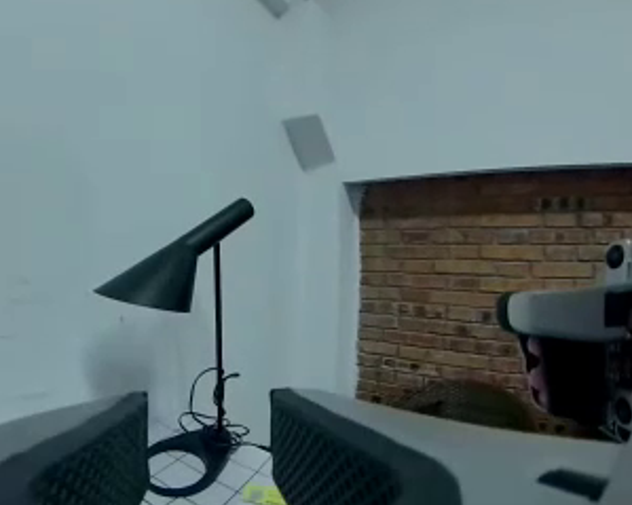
Q: how about point [68, 463], is it farther than 1.2 inches from the camera
True or false?
A: true
Q: Estimate how far from the lens point [417, 404] is.
A: About 49.2 inches.
Q: Say the depth of point [246, 24].
A: Maybe 38.5 inches.
Q: Estimate how far from the lens point [349, 260] is.
A: Somewhere near 54.2 inches.
